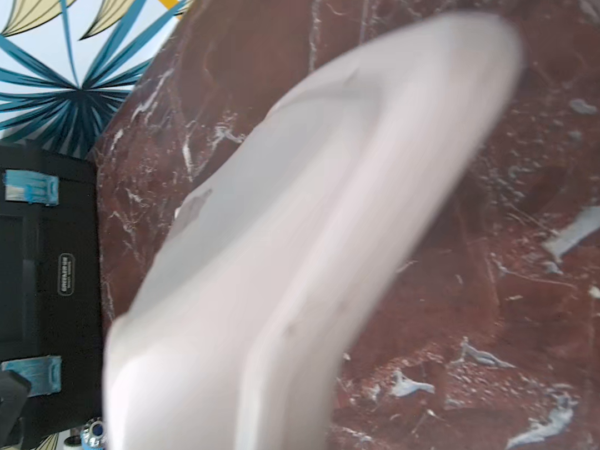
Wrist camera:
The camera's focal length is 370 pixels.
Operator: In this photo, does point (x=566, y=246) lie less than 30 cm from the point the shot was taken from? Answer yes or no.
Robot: yes
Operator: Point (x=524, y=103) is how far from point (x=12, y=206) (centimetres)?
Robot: approximately 58.1 cm
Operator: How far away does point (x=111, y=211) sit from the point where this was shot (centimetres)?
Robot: approximately 54.3 cm
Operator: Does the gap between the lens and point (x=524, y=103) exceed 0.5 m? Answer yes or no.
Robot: no
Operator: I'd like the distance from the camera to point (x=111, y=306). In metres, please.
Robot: approximately 0.514 m
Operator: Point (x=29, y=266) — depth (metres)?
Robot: approximately 0.466 m
